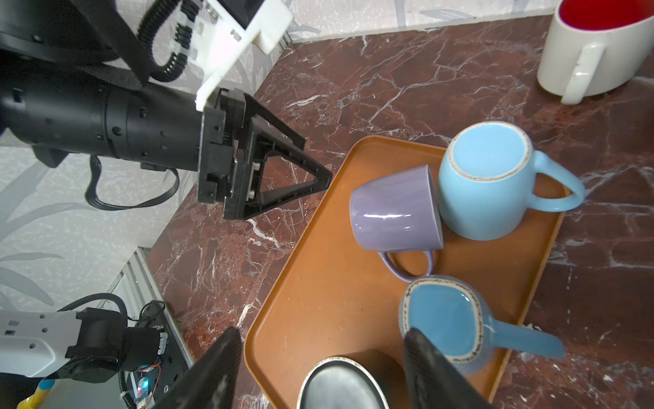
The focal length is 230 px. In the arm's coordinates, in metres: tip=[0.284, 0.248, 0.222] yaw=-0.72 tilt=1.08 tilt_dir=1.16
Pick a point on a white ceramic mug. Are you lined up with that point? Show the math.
White ceramic mug: pixel (582, 47)
Going straight down, the gripper lands at: (409, 345)
Error right in the picture: about 0.224 m
Error up in the picture: about 0.236 m
Picture right, in the arm's axes = (cos(yaw), sin(yaw)) = (cos(-0.72), sin(-0.72)) = (0.752, -0.659)
Picture up, in the arm's axes = (-sin(yaw), cos(yaw)) = (0.659, 0.752)
Move = error right * picture right + error up * picture up = 0.224 * (0.752, -0.659) + 0.236 * (0.659, 0.752) = (0.324, 0.030) m
Goal = tip + move = (0.284, 0.248) + (0.324, 0.030) = (0.608, 0.278) m
Distance to move = sqrt(0.324^2 + 0.030^2) = 0.325 m
Lined up (within 0.02 m)? 0.325 >= 0.02, so no
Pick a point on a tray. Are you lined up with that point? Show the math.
Tray: pixel (328, 313)
Going straight down, the gripper lands at: (409, 345)
Error right in the picture: about -0.097 m
Error up in the picture: about 0.038 m
Picture right, in the arm's axes = (cos(yaw), sin(yaw)) = (cos(-0.72), sin(-0.72)) = (0.752, -0.659)
Picture up, in the arm's axes = (-sin(yaw), cos(yaw)) = (0.659, 0.752)
Move = error right * picture right + error up * picture up = -0.097 * (0.752, -0.659) + 0.038 * (0.659, 0.752) = (-0.048, 0.092) m
Goal = tip + move = (0.284, 0.248) + (-0.048, 0.092) = (0.236, 0.340) m
Distance to move = sqrt((-0.048)^2 + 0.092^2) = 0.104 m
Lined up (within 0.02 m)? 0.104 >= 0.02, so no
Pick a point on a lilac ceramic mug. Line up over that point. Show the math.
Lilac ceramic mug: pixel (393, 209)
Going straight down, the gripper lands at: (409, 345)
Error right in the picture: about 0.023 m, after correcting for the viewing angle (in raw pixels, the point is left of the landing spot)
Error up in the picture: about 0.112 m
Picture right, in the arm's axes = (cos(yaw), sin(yaw)) = (cos(-0.72), sin(-0.72)) = (0.752, -0.659)
Picture up, in the arm's axes = (-sin(yaw), cos(yaw)) = (0.659, 0.752)
Move = error right * picture right + error up * picture up = 0.023 * (0.752, -0.659) + 0.112 * (0.659, 0.752) = (0.091, 0.069) m
Goal = tip + move = (0.284, 0.248) + (0.091, 0.069) = (0.375, 0.317) m
Distance to move = sqrt(0.091^2 + 0.069^2) = 0.114 m
Lined up before the move (within 0.02 m)? 0.114 >= 0.02, so no
